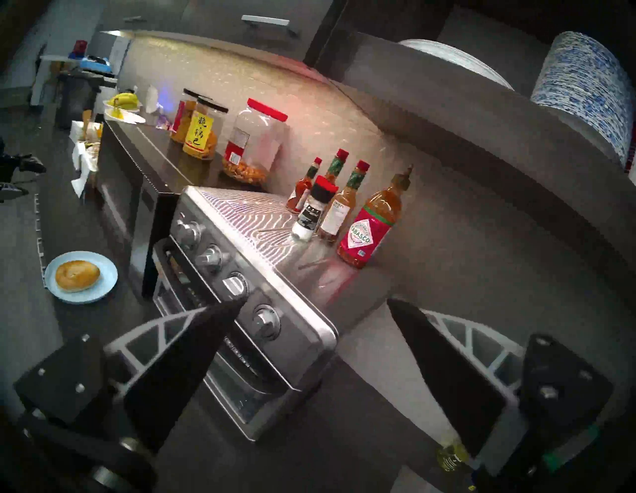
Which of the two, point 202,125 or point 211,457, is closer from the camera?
point 211,457

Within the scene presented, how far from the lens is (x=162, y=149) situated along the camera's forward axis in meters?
0.650

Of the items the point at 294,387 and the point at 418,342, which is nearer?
the point at 418,342

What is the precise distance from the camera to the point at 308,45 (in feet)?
0.952

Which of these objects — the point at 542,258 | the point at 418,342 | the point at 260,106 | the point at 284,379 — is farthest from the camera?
the point at 260,106

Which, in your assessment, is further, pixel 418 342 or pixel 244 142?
pixel 244 142

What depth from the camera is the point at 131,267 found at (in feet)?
1.895

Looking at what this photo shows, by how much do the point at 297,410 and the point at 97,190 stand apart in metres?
0.926

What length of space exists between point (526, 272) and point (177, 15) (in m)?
1.006

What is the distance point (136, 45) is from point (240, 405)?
2.384 m

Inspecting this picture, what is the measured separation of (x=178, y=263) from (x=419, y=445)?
75.6 cm

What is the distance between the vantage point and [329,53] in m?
0.313

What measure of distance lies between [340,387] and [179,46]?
5.535ft

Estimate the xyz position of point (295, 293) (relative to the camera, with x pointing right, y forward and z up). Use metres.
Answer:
(-0.025, 0.320, -0.070)

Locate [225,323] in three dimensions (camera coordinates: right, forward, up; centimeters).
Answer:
(-3.8, 10.0, -3.5)

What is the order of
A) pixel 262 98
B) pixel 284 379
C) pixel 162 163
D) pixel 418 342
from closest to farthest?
pixel 418 342 < pixel 284 379 < pixel 162 163 < pixel 262 98

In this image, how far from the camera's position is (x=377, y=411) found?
0.613 m

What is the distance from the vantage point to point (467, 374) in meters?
0.065

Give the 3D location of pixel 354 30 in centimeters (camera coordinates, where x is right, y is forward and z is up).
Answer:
(5.8, 31.3, 30.8)

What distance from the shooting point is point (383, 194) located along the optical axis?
0.433m

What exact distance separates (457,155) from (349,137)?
13.29 inches

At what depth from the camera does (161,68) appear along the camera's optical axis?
3.870 ft

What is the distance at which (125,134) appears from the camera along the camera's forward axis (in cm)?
61.4
